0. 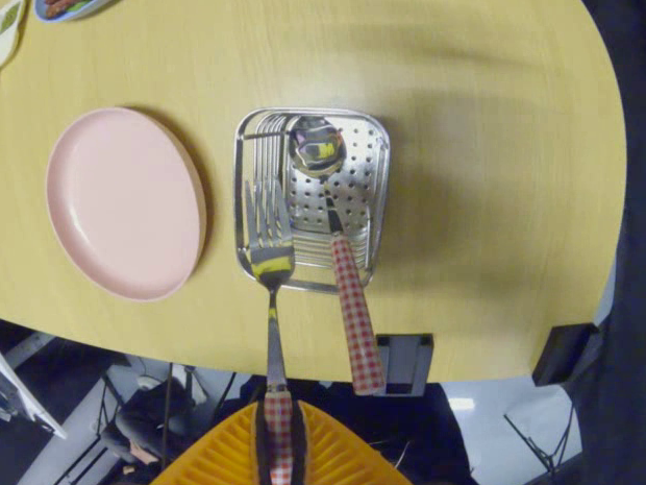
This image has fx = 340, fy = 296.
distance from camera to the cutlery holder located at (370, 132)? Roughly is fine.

Relative to the camera, the cutlery holder located at (370, 132) sits at a depth of 23cm.

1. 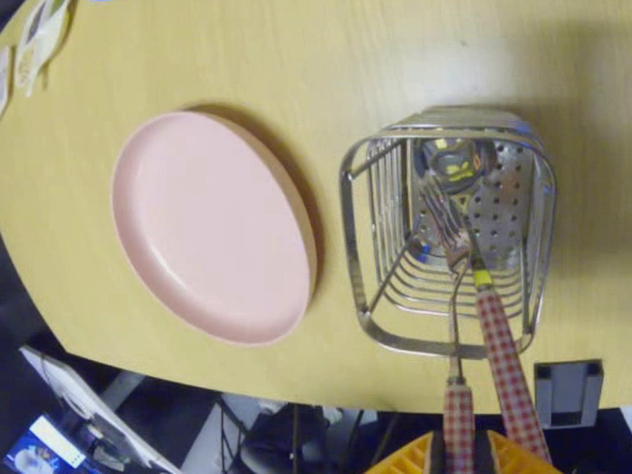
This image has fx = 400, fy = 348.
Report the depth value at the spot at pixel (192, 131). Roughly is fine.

The photo places the spot at pixel (192, 131) at a depth of 27cm.

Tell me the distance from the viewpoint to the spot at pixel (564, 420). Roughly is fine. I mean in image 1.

Measured from the camera, the spot at pixel (564, 420) is 25cm away.

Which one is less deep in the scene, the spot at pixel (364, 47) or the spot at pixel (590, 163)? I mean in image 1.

Looking at the spot at pixel (364, 47) and the spot at pixel (590, 163), the camera sits closer to the spot at pixel (590, 163).

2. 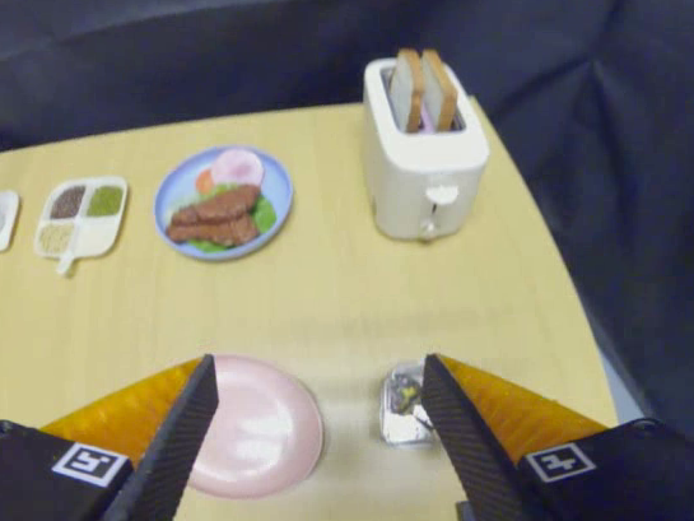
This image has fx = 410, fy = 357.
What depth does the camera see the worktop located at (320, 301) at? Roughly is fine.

The worktop located at (320, 301) is at a depth of 50cm.

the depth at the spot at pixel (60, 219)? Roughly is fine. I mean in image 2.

The estimated depth of the spot at pixel (60, 219) from the camera is 51cm.

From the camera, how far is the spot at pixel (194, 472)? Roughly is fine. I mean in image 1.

The camera sees the spot at pixel (194, 472) at a depth of 136cm.

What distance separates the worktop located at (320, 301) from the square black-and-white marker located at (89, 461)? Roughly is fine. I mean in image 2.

The direct distance between the worktop located at (320, 301) and the square black-and-white marker located at (89, 461) works out to 43cm.

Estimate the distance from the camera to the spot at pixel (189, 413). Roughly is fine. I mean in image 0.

Relative to the camera, the spot at pixel (189, 413) sits at a depth of 120cm.

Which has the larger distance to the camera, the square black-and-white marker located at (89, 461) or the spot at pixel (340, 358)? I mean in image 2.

Checking the square black-and-white marker located at (89, 461) against the spot at pixel (340, 358), the farther from the camera turns out to be the spot at pixel (340, 358).

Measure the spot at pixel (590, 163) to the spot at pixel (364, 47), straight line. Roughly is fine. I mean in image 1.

The spot at pixel (364, 47) lies at a distance from the spot at pixel (590, 163) of about 15cm.

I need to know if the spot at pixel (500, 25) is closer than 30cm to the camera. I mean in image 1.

Yes.

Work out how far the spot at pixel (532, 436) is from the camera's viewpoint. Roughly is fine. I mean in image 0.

The spot at pixel (532, 436) appears at a camera distance of 117cm.

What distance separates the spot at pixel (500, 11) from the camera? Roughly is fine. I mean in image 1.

The spot at pixel (500, 11) is at a depth of 16cm.

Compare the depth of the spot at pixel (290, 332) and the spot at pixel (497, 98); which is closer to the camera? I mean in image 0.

Of the spot at pixel (290, 332) and the spot at pixel (497, 98), the shallower in depth is the spot at pixel (497, 98).

